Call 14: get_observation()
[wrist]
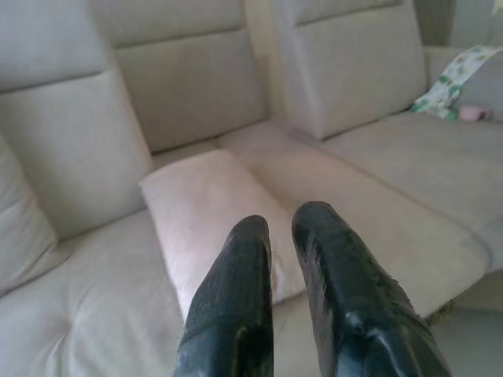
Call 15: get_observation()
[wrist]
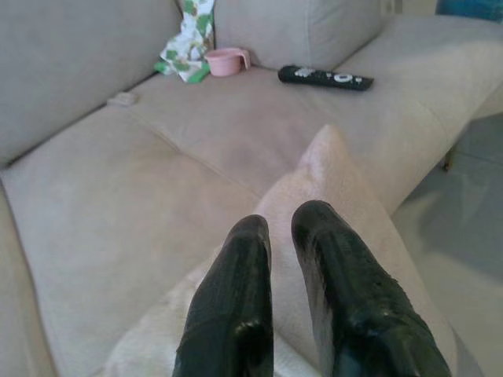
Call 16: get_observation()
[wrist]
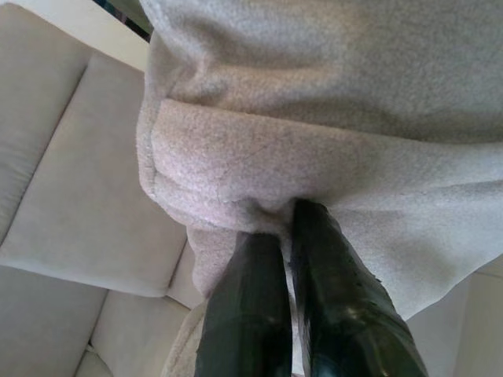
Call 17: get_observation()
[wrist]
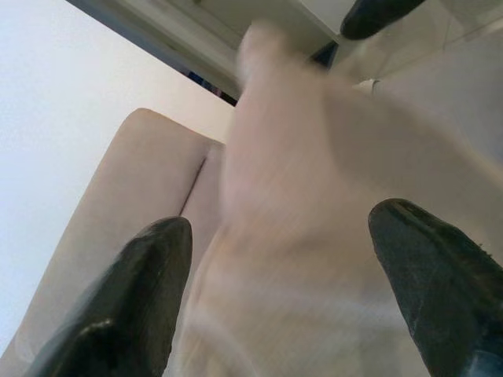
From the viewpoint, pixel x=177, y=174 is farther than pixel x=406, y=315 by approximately 72.0 centimeters.
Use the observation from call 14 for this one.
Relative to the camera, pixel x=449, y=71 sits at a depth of 122.6 centimeters.
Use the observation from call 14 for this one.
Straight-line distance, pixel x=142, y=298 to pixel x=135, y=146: 44.4 centimeters.
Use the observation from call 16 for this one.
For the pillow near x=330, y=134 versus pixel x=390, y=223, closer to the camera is the pillow near x=330, y=134.
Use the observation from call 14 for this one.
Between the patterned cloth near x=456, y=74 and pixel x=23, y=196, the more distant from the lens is the patterned cloth near x=456, y=74.
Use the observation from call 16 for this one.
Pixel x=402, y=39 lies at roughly 6.6 centimeters from the camera.
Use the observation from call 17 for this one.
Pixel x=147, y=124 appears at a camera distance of 81.8 centimeters.
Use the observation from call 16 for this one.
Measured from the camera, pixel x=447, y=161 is 7.8 centimeters away.
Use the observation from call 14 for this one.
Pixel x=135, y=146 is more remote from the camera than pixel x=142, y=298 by 25.6 centimeters.
